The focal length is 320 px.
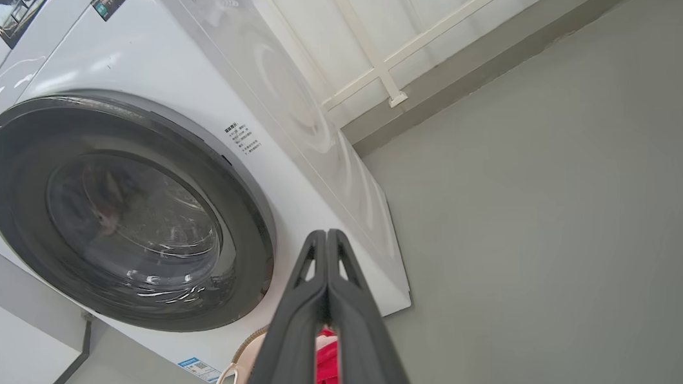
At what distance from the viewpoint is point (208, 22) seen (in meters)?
0.444

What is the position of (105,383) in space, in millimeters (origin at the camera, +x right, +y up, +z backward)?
(-1021, -829, -1203)

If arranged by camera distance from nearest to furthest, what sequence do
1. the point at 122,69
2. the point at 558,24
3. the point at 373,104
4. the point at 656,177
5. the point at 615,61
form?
the point at 122,69, the point at 656,177, the point at 615,61, the point at 558,24, the point at 373,104

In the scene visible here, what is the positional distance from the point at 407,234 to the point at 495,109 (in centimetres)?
53.1

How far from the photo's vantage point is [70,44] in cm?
37.1

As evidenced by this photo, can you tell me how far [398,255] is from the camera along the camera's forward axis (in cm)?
76.0

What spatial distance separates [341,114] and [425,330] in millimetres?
1079

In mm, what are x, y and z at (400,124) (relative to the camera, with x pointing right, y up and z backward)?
(221, 264, -1286)

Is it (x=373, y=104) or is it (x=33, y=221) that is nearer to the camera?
(x=33, y=221)

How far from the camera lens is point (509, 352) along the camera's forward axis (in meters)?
0.512

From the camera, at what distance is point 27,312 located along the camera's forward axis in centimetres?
143.3

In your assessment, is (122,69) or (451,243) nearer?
(122,69)

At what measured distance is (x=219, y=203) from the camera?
45.4cm

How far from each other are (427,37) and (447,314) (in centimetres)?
105.1

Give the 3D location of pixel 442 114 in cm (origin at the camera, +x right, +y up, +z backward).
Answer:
(37.2, 29.1, -124.6)

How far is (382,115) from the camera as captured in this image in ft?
4.478

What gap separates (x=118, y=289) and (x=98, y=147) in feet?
1.051

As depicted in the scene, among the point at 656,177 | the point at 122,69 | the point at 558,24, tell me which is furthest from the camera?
the point at 558,24

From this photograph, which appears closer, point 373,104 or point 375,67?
point 375,67

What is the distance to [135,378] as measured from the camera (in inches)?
43.15

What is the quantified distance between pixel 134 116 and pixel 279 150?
18.7cm

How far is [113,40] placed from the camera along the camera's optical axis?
0.373 m

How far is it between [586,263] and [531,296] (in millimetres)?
105
